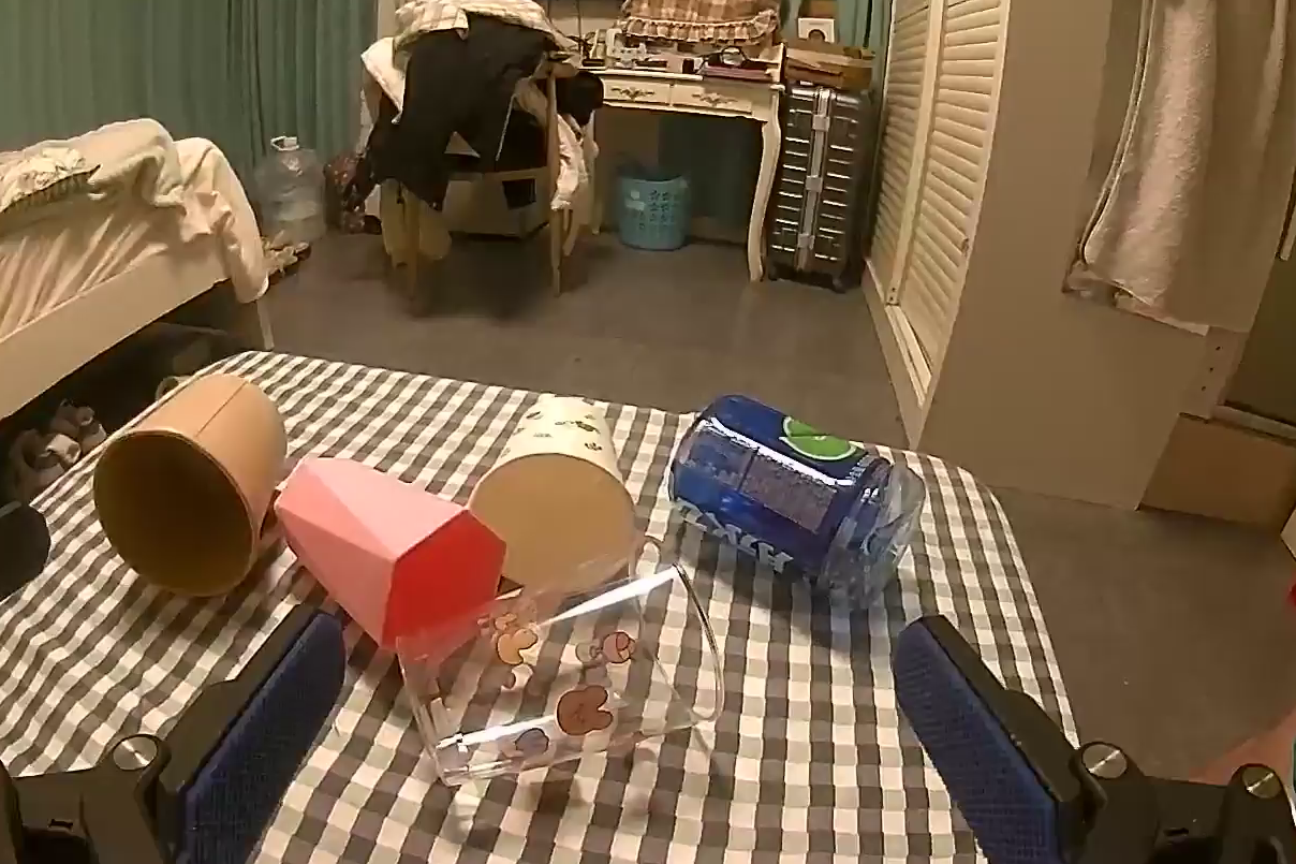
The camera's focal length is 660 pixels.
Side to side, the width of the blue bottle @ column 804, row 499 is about 6.3 centimeters.
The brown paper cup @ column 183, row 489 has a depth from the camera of 29.8 centimeters.
